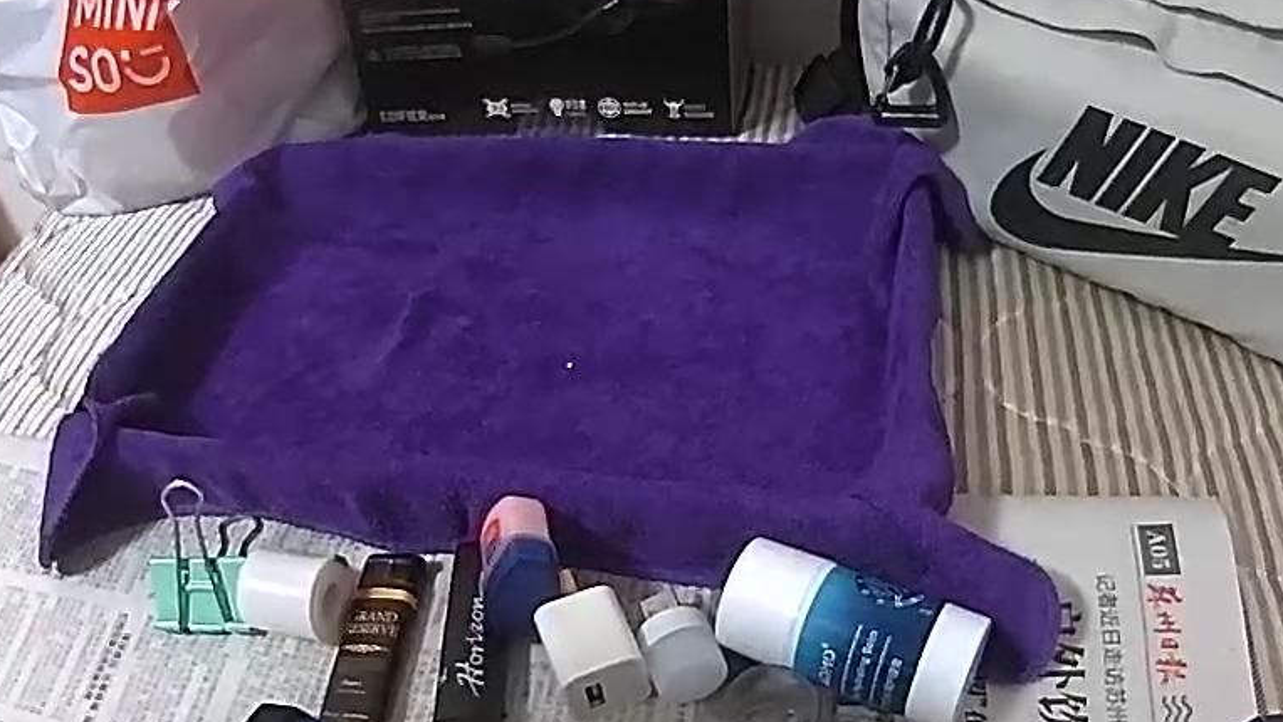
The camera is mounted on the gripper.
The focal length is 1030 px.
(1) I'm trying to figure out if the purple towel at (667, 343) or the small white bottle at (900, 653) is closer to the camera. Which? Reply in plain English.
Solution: When the purple towel at (667, 343) and the small white bottle at (900, 653) are compared by distance to the camera, the closer is the small white bottle.
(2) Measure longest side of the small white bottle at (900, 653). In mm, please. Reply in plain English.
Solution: Tip to tip, the small white bottle at (900, 653) measures about 75 millimeters.
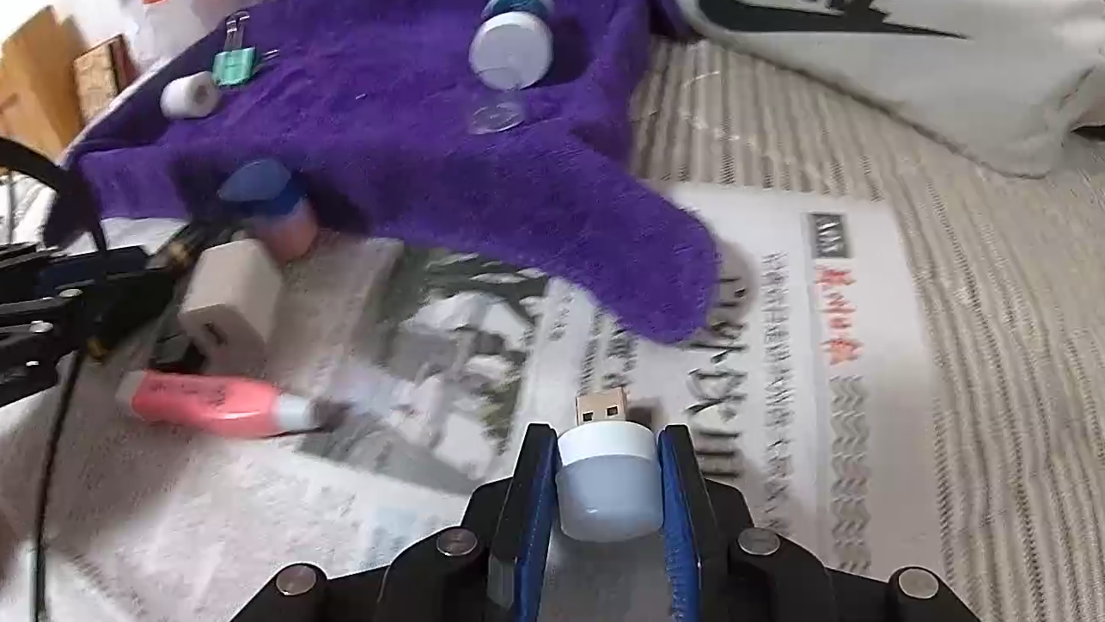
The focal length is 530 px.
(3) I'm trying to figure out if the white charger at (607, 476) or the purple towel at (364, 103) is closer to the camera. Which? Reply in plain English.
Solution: When the white charger at (607, 476) and the purple towel at (364, 103) are compared by distance to the camera, the closer is the white charger.
